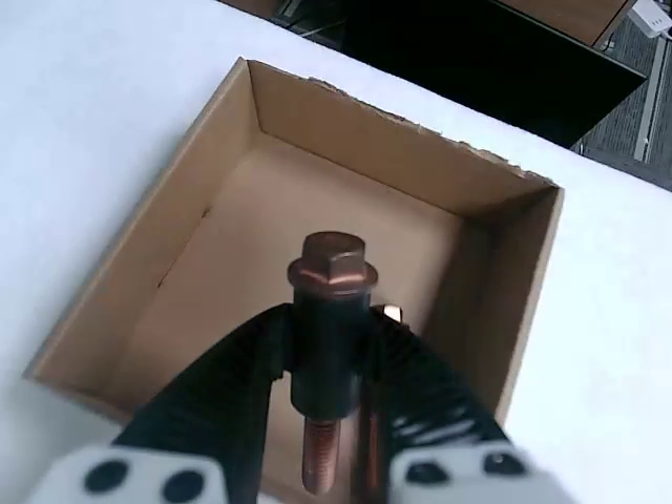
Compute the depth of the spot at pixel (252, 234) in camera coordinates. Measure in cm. 24.2cm.
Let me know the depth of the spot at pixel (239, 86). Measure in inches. 8.9in.
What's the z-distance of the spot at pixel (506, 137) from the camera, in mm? 282mm.
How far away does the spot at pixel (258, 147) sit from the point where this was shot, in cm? 26.5cm.
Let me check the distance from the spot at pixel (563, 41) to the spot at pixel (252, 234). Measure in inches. 30.3in.
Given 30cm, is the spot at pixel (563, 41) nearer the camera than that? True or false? False.
